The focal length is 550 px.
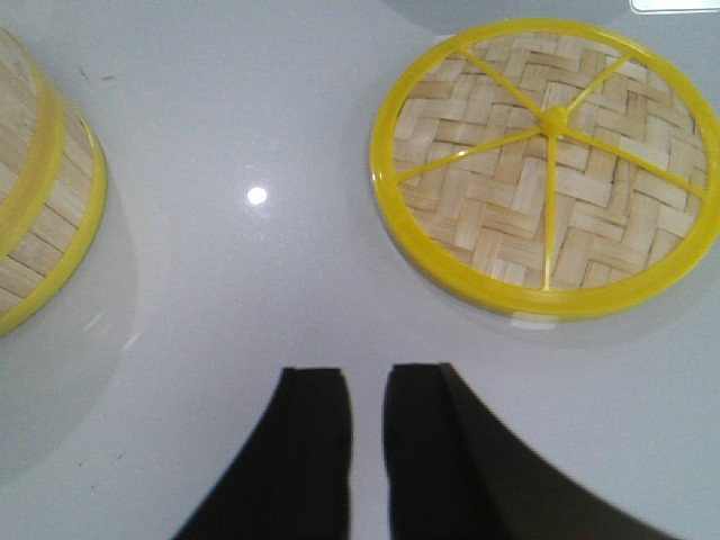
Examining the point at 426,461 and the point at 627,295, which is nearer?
the point at 426,461

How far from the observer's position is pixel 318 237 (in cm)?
36.4

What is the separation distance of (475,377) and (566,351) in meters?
0.06

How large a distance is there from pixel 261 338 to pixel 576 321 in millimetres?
188

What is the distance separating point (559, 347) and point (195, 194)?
0.26 meters

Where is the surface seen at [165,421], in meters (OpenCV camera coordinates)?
(-0.111, 0.095, 0.324)

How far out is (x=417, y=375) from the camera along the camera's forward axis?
0.376 feet

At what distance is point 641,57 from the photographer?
37.4 centimetres

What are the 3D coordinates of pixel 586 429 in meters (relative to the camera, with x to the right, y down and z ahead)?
(0.126, 0.094, 0.306)

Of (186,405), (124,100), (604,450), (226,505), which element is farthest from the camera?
(124,100)

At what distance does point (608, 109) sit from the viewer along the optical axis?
1.132 ft

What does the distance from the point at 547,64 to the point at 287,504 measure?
0.36 metres

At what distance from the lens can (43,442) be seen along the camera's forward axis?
12.76 inches

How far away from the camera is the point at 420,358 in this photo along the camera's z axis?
32.8 cm

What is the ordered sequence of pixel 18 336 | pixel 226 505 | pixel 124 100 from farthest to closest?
pixel 124 100
pixel 18 336
pixel 226 505

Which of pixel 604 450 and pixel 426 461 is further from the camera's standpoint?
pixel 604 450

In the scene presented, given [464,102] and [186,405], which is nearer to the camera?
[186,405]

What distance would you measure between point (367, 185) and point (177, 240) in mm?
133

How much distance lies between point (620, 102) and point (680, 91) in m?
0.05

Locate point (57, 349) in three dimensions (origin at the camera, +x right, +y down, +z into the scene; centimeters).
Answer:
(-18.5, 5.7, 34.6)

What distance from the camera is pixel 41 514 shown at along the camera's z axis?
0.31 metres

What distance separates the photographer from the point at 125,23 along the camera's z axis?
0.45 meters

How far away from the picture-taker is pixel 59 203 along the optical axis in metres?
0.34
